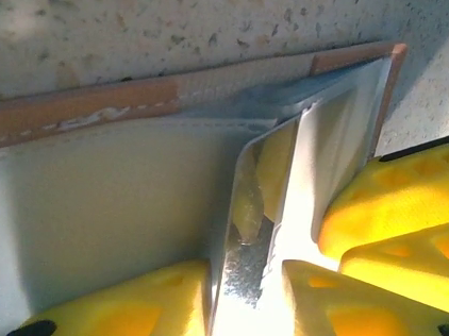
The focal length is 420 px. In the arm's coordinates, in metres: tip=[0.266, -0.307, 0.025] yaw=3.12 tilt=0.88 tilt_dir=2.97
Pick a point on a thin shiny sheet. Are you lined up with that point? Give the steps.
Thin shiny sheet: pixel (271, 184)
Where the gripper would land if it went straight down: (224, 266)
Gap right in the image ≈ 0.016 m
Gap up in the image ≈ 0.015 m
Image right, in the arm's axes = (cos(yaw), sin(yaw)) = (cos(3.12), sin(3.12)) = (-1.000, 0.022)
Image up, in the arm's axes = (-sin(yaw), cos(yaw)) = (-0.022, -1.000)
Move = gap right * image right + gap up * image up = 0.016 * (-1.000, 0.022) + 0.015 * (-0.022, -1.000) = (-0.016, -0.015) m
Goal = tip + move = (0.266, -0.307) + (-0.016, -0.015) = (0.250, -0.322) m
Distance to move = sqrt((-0.016)^2 + (-0.015)^2) = 0.022 m
Lined up (within 0.02 m)? 0.022 >= 0.02, so no
